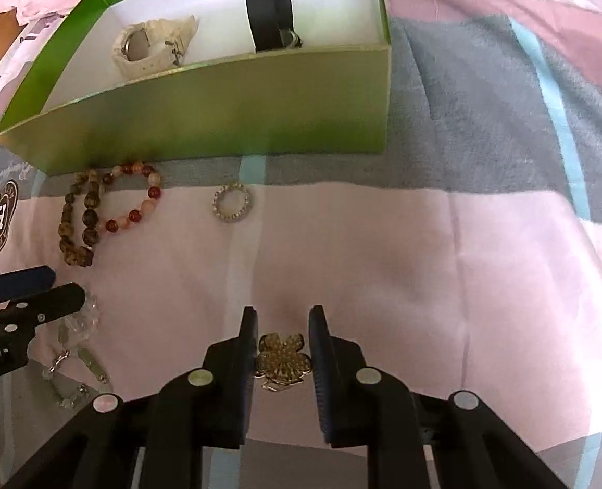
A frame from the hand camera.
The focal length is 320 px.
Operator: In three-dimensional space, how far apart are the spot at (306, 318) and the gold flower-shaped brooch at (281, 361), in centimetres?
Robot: Approx. 3.3 cm.
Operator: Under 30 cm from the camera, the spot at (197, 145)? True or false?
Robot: True.
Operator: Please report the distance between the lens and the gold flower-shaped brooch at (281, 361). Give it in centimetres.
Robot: Approx. 11.3 cm.
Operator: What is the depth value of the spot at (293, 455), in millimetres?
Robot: Approx. 125 mm.
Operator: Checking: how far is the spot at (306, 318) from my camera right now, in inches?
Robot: Approx. 5.6 in.
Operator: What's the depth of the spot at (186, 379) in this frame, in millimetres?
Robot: Approx. 74 mm.
